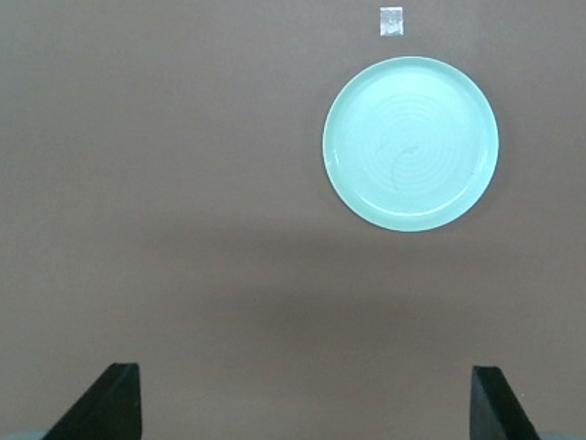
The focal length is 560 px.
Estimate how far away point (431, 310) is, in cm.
62.7
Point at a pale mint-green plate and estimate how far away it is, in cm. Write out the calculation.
Pixel: (411, 135)
Edges: (323, 144), (498, 144)
Size in the image = 498 − 323 = 175 px
Physical size ≈ 18.6 cm
Distance from the camera = focal length × physical size ÷ size in the image = 560 × 18.6 ÷ 175 = 59.5 cm
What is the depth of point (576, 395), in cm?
63.2
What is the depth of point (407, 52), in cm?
59.8
